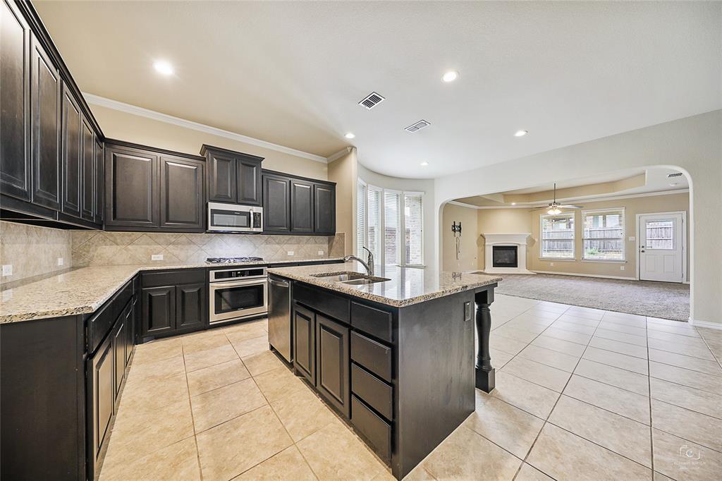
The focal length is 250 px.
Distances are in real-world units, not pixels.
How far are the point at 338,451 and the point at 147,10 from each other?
10.9ft

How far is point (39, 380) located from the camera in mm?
1043

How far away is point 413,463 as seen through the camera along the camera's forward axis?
1.34m

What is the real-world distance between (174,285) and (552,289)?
307 inches

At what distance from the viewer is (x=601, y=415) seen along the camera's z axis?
1.75 metres

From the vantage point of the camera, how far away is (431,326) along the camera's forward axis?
146 centimetres

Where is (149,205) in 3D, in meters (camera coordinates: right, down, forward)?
(-2.62, -0.43, 3.16)

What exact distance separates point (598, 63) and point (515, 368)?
10.1 ft

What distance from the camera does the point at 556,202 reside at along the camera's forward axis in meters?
8.84

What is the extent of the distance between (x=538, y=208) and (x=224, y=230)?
34.9 ft

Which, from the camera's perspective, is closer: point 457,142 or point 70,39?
point 70,39

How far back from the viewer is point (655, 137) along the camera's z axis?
3820 mm

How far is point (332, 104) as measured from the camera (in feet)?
10.5

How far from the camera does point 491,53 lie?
2.34 metres

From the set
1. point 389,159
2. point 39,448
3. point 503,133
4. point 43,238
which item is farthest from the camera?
point 389,159

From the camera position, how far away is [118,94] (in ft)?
9.78

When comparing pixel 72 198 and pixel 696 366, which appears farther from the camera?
pixel 696 366

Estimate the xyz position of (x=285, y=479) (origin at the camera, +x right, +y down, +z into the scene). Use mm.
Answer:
(-379, 1193, 1274)

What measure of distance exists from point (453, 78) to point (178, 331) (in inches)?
168

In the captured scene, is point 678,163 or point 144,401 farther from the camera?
point 678,163

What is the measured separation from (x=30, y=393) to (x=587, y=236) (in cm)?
1201

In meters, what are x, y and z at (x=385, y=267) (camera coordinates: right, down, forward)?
(0.26, 0.29, 2.76)

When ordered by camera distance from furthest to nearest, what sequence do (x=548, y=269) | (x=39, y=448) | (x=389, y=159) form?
(x=548, y=269)
(x=389, y=159)
(x=39, y=448)
